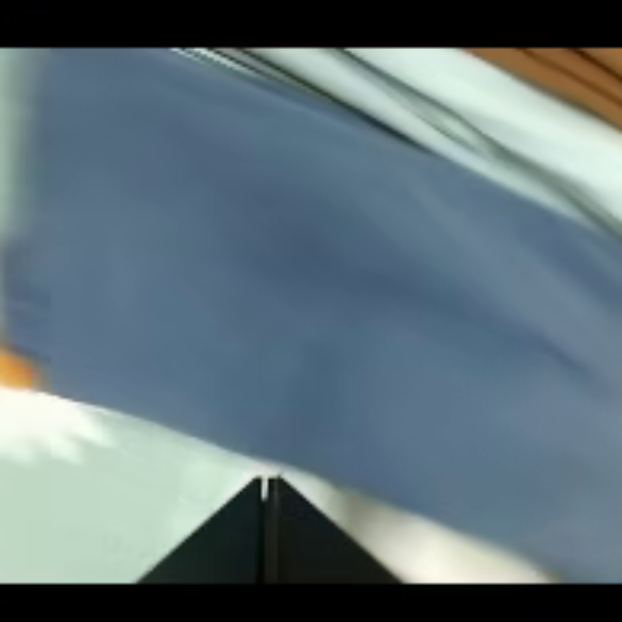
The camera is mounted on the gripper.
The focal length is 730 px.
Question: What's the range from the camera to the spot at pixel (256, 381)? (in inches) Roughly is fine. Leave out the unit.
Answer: 16

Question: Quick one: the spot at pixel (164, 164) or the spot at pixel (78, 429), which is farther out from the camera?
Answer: spot at pixel (78, 429)

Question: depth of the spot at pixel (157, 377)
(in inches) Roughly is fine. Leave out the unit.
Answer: 16

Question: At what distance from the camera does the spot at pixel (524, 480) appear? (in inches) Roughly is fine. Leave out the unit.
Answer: 17

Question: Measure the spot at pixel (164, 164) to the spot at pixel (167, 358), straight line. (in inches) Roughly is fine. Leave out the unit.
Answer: 4

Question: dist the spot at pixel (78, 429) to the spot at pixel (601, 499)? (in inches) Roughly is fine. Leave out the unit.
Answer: 12

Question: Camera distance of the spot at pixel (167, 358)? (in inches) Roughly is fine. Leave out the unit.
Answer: 16

